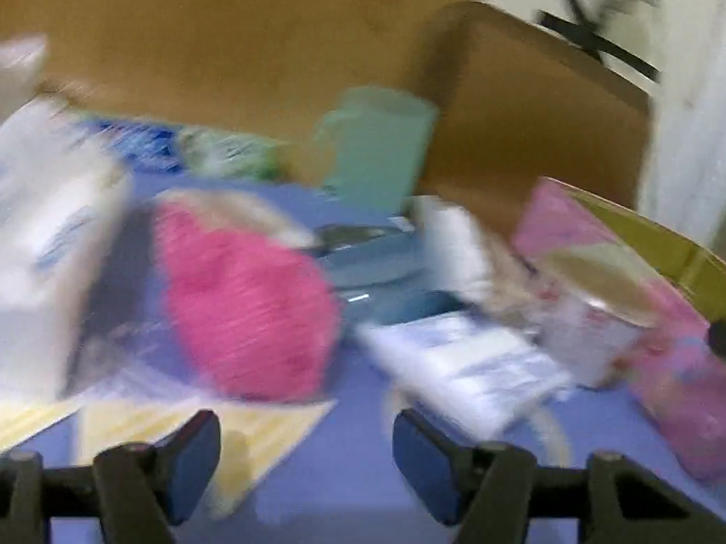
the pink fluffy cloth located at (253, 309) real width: 0.069 m
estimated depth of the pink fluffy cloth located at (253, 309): 0.186 m
